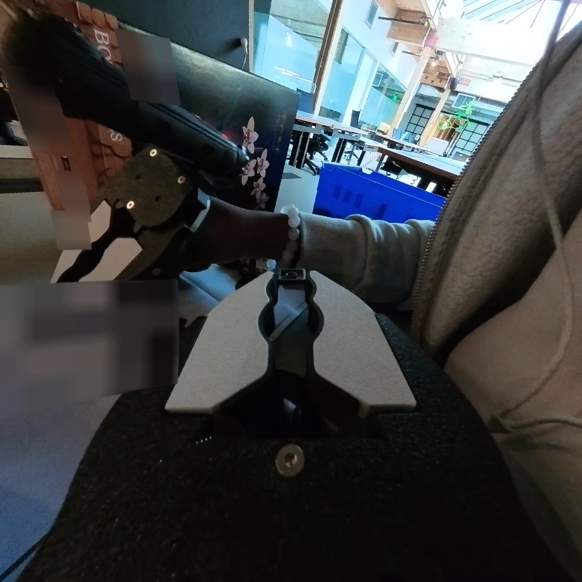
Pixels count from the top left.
Question: how far away is pixel 541,300 from the camera in this shot
Tell me briefly.
Answer: About 14.8cm from the camera.

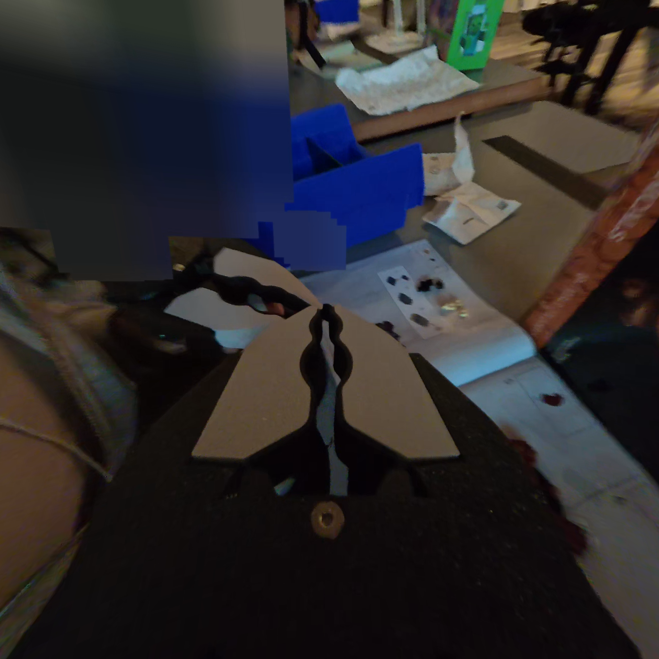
Question: how far away is pixel 385,453 from the camera in this shot
Tell me briefly.
Answer: About 6.4cm from the camera.

